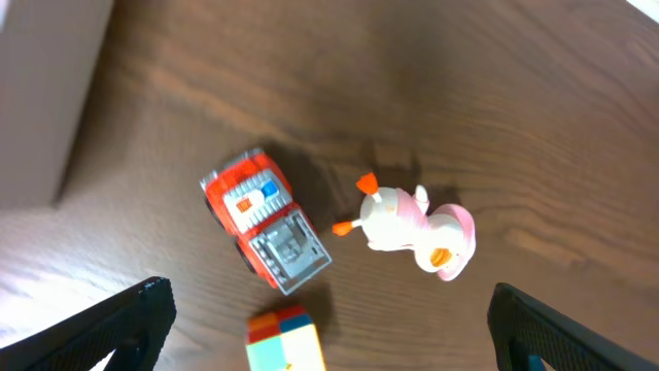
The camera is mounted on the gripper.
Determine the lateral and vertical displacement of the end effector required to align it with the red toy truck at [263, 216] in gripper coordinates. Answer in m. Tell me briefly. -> The gripper should go 0.04m to the left and 0.04m down.
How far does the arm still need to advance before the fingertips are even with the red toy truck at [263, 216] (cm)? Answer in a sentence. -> Measured along the approach axis, the fingertips are short of the red toy truck at [263, 216] by 12cm.
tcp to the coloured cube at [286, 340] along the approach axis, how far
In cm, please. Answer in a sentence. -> The approach-axis offset between the TCP and the coloured cube at [286, 340] is 10cm.
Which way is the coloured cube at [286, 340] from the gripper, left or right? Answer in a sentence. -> Relative to the end effector, the coloured cube at [286, 340] falls on the left.
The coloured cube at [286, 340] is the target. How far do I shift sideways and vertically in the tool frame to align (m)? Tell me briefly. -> You'd move 0.03m to the left and 0.13m down.
